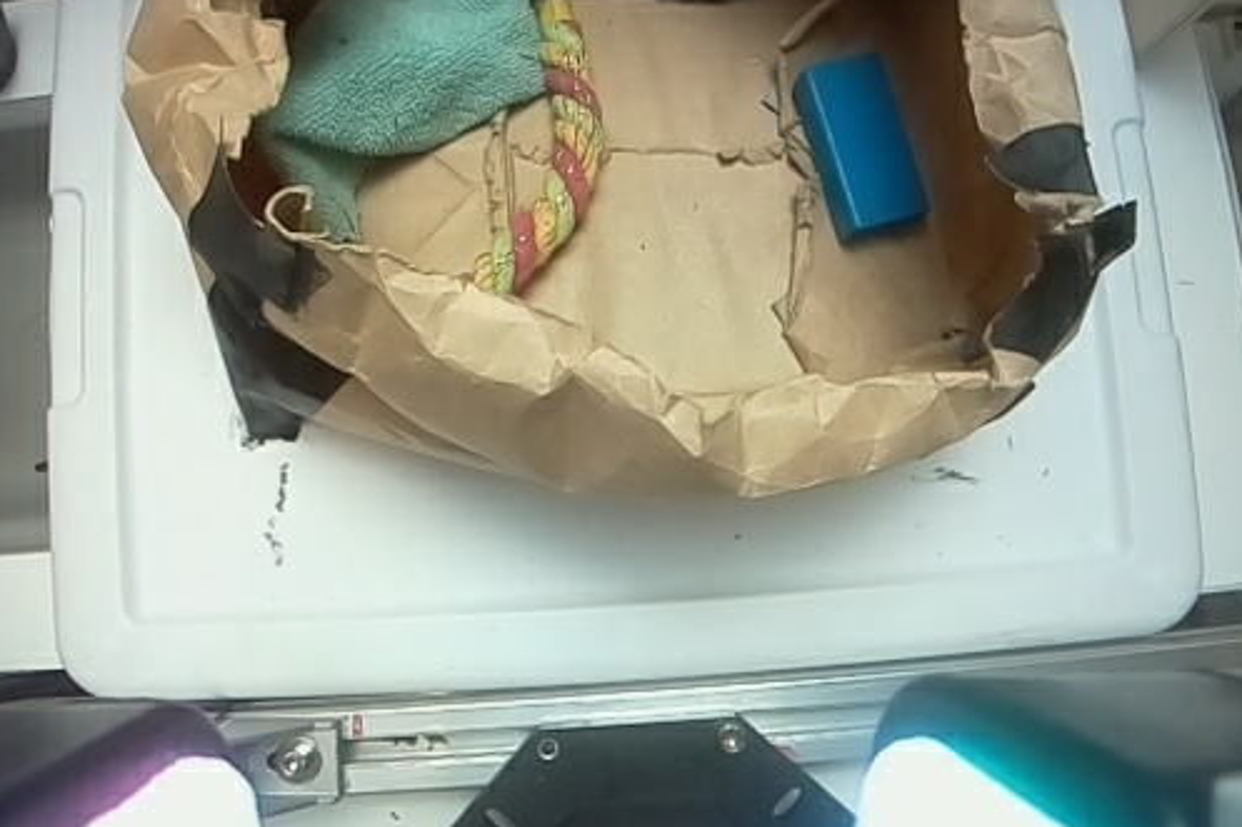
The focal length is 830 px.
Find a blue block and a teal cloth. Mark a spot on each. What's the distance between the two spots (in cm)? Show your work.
Blue block: pixel (863, 146), depth ≈ 28.6 cm
Teal cloth: pixel (403, 63), depth ≈ 27.7 cm
Difference in the image plane ≈ 16.3 cm
Depth difference = 28.6 - 27.7 = 0.9 cm
Straight-line distance = sqrt(difference in the image plane^2 + depth difference^2) = sqrt(16.3^2 + 0.9^2) = 16.3 cm
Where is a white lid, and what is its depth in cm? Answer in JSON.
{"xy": [625, 565], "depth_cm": 29.1}
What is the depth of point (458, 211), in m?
0.30
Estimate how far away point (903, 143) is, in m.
0.29
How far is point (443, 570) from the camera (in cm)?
29.1
